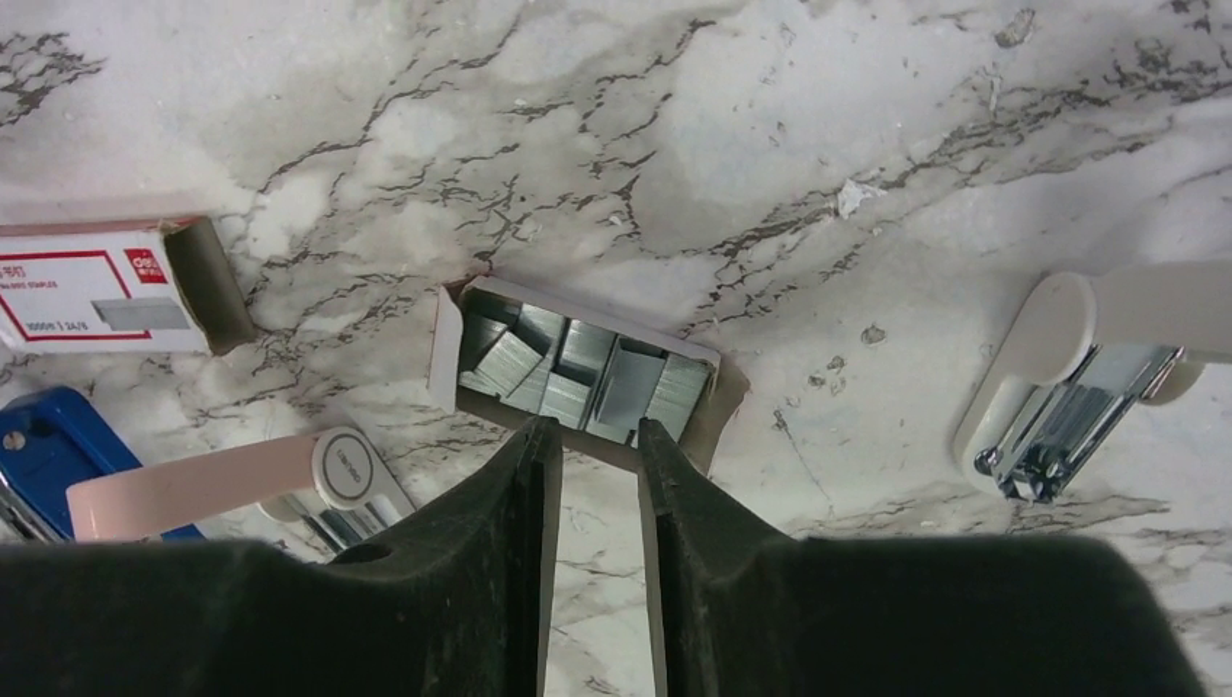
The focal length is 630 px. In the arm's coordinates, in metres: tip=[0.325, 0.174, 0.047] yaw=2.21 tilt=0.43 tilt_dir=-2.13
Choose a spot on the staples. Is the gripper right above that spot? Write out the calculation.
Staples: pixel (583, 372)
Spot straight below the gripper: (615, 380)
Offset right in the image ≈ -0.009 m
Offset up in the image ≈ 0.002 m
Image right, in the arm's axes = (cos(yaw), sin(yaw)) = (cos(2.21), sin(2.21)) = (-0.597, 0.803)
Image up, in the arm's axes = (-sin(yaw), cos(yaw)) = (-0.803, -0.597)
Move = offset right × image right + offset up × image up = -0.009 × (-0.597, 0.803) + 0.002 × (-0.803, -0.597) = (0.004, -0.008) m
Goal = tip + move = (0.325, 0.174) + (0.004, -0.008) = (0.329, 0.166) m
Length of the move = √(0.004² + (-0.008)²) = 0.009 m
Lined up (within 0.02 m)? 0.009 < 0.02, so yes
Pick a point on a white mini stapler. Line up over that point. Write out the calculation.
White mini stapler: pixel (1083, 378)
Spot straight below the gripper: (615, 380)
Offset right in the image ≈ 0.109 m
Offset up in the image ≈ 0.015 m
Image right, in the arm's axes = (cos(yaw), sin(yaw)) = (cos(2.21), sin(2.21)) = (-0.597, 0.803)
Image up, in the arm's axes = (-sin(yaw), cos(yaw)) = (-0.803, -0.597)
Move = offset right × image right + offset up × image up = 0.109 × (-0.597, 0.803) + 0.015 × (-0.803, -0.597) = (-0.077, 0.079) m
Goal = tip + move = (0.325, 0.174) + (-0.077, 0.079) = (0.248, 0.253) m
Length of the move = √((-0.077)² + 0.079²) = 0.110 m
Lined up already (within 0.02 m)? 0.110 ≥ 0.02, so no
